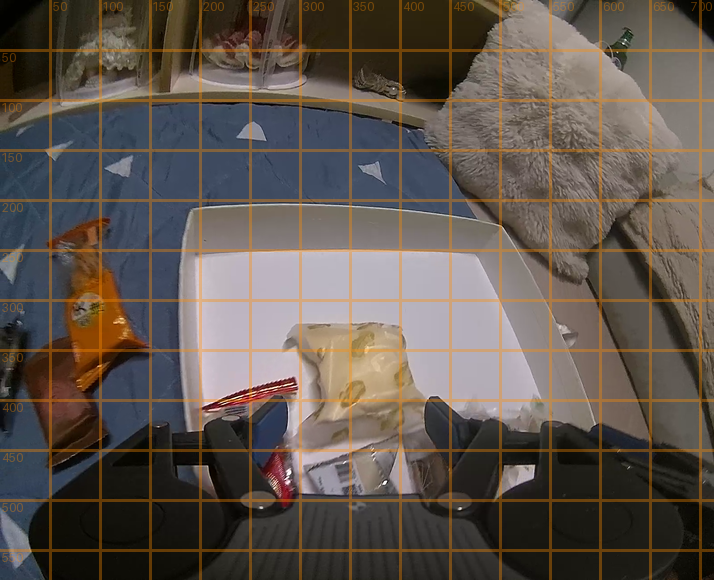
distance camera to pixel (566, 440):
3.0 in
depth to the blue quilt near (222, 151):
12.3 in
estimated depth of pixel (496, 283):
14.0 in
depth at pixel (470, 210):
16.3 in
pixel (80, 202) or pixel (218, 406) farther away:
pixel (80, 202)
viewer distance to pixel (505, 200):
16.8 in
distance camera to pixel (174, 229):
9.9 in
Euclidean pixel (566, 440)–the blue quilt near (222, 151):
15.3 in
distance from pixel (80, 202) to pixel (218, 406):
9.7 in
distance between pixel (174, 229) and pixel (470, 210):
14.2 in
